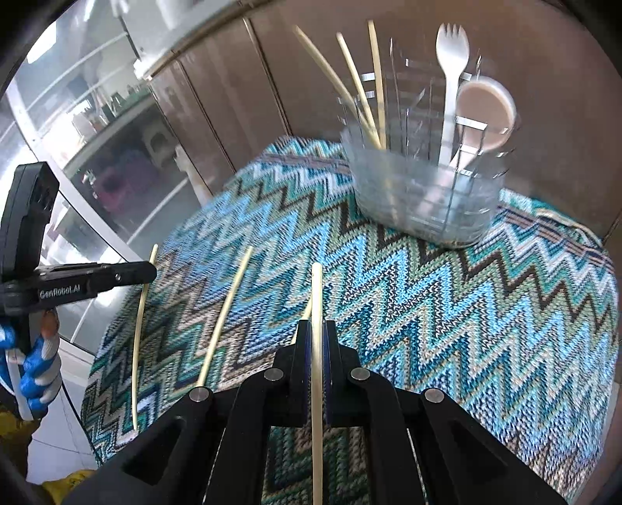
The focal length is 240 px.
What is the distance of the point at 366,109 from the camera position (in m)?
0.168

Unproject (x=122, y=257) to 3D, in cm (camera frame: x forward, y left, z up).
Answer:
(76.2, 81.3, 3.2)

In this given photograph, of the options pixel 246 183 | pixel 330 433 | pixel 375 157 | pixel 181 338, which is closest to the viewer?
pixel 330 433

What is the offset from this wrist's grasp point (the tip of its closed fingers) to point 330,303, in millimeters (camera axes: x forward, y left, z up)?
(74, -11, 4)

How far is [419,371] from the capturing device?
0.504ft

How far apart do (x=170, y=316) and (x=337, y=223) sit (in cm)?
21.7

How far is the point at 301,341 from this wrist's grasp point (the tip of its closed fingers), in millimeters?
28

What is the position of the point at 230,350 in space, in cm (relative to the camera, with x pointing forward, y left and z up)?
(19.8, 7.8, -7.8)

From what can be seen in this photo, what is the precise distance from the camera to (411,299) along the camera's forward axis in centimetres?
18.7

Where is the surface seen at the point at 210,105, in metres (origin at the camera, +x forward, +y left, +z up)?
(0.423, 0.244, 0.368)

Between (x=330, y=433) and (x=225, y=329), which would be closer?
(x=330, y=433)

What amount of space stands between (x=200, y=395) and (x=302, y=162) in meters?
0.333

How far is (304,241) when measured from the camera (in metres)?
0.247

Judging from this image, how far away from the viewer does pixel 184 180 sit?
0.948 meters

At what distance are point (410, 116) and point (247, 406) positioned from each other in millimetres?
232

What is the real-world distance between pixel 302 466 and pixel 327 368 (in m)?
0.120

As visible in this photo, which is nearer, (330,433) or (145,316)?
(330,433)

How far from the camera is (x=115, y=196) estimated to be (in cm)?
78.7

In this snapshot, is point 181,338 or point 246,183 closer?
point 181,338

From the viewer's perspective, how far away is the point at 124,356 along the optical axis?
216 millimetres

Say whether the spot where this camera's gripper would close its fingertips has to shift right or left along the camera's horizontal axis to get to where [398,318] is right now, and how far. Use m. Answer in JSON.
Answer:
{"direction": "right", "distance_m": 0.065}

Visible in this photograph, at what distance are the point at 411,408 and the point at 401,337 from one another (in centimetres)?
11.5

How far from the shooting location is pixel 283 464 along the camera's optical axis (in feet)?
0.440

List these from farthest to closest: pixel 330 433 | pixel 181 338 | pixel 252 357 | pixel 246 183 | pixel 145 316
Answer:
pixel 246 183 > pixel 145 316 > pixel 181 338 > pixel 252 357 > pixel 330 433

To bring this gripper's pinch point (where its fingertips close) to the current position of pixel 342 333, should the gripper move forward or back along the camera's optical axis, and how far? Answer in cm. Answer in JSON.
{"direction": "forward", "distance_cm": 5.7}

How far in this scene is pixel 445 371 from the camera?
147 millimetres

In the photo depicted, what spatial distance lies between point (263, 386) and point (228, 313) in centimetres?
16.4
